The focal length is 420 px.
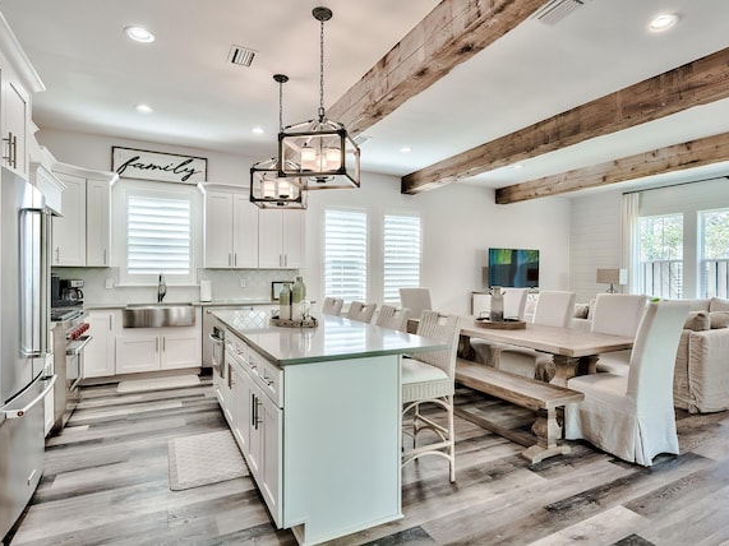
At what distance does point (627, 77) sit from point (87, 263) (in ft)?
18.8

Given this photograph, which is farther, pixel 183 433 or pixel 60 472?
pixel 183 433

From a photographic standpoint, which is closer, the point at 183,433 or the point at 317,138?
the point at 317,138

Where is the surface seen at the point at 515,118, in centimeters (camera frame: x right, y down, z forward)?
(158, -163, 434)

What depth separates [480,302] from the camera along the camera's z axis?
766 cm

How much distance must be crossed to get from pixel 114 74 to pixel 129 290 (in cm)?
273

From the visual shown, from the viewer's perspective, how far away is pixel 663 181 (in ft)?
23.6

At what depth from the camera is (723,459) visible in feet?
9.24

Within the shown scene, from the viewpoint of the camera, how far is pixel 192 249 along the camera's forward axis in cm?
558

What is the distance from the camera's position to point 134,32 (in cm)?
287

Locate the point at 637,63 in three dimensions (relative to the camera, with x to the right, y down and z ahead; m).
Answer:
(2.10, -1.62, 3.17)

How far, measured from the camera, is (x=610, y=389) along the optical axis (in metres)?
2.96

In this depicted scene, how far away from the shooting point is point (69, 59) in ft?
10.7

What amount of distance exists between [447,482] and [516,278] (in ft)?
20.2

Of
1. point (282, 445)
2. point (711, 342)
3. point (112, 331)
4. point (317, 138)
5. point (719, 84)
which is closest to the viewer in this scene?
point (282, 445)

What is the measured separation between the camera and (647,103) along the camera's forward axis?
3.45m

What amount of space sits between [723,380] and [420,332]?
3.20 m

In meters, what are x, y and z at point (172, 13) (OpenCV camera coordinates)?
(-1.21, -1.64, 2.65)

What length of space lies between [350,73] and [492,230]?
17.7ft

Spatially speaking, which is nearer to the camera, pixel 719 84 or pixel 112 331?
pixel 719 84

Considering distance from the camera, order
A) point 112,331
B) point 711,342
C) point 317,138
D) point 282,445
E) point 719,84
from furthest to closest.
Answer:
point 112,331
point 711,342
point 719,84
point 317,138
point 282,445

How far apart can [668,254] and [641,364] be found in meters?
5.92

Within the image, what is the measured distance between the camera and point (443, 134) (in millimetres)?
4887
